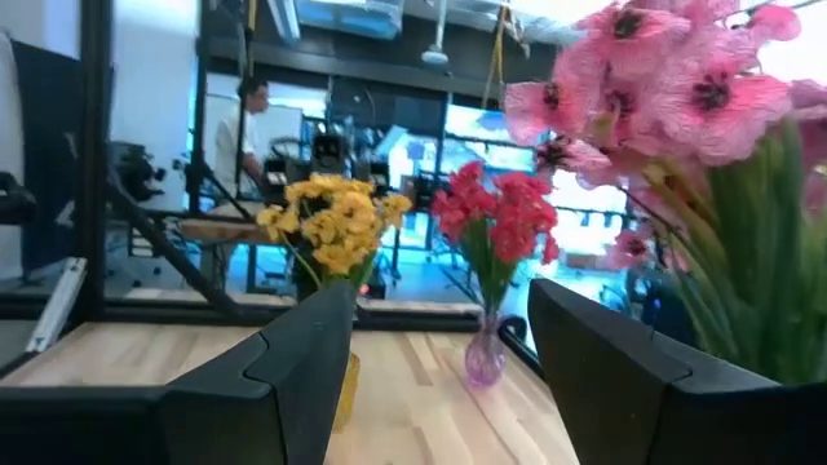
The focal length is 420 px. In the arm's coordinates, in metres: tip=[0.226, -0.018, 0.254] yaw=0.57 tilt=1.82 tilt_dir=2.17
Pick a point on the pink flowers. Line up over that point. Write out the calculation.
Pink flowers: at (685, 91)
Where the gripper would land: below the image
Offset right in the image ≈ 0.074 m
Offset up in the image ≈ 0.037 m
Image right, in the arm's axes = (cos(yaw), sin(yaw)) = (cos(0.57), sin(0.57)) = (0.842, 0.540)
Image up, in the arm's axes = (-sin(yaw), cos(yaw)) = (-0.540, 0.842)
Move = offset right × image right + offset up × image up = 0.074 × (0.842, 0.540) + 0.037 × (-0.540, 0.842) = (0.042, 0.071) m
New position = tip + move = (0.226, -0.018) + (0.042, 0.071) = (0.268, 0.053) m
Distance to move = √(0.042² + 0.071²) = 0.082 m
Already lined up (within 0.02 m)? 0.082 ≥ 0.02, so no
